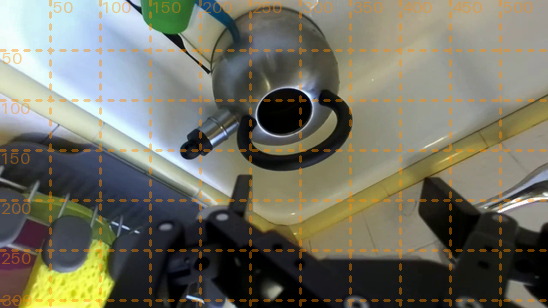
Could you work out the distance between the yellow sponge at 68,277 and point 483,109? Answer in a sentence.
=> distance from the yellow sponge at 68,277 to point 483,109 is roughly 52.5 centimetres
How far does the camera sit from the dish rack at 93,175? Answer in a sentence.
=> The distance between the camera and the dish rack at 93,175 comes out to 36.7 centimetres.
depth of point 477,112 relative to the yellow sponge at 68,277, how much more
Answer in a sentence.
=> Compared with the yellow sponge at 68,277, point 477,112 is farther from the lens by 14.7 centimetres.
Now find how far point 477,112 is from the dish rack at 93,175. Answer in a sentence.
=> In the real scene, the dish rack at 93,175 and point 477,112 are separated by 50.2 centimetres, point to point.
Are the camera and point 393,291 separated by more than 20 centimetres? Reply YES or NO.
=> NO.
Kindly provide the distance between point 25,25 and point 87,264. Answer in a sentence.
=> Point 87,264 lies at a distance from point 25,25 of about 24.5 centimetres.
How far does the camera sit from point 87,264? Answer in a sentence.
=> From where the picture was taken, point 87,264 is about 30.4 centimetres away.
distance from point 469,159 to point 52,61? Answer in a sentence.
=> From point 469,159 to point 52,61 it is 54.0 centimetres.
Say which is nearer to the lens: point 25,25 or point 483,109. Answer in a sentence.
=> Of point 25,25 and point 483,109, the one in front from the camera's view is point 25,25.
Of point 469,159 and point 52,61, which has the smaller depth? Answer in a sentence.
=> When point 469,159 and point 52,61 are compared by distance to the camera, the closer is point 52,61.
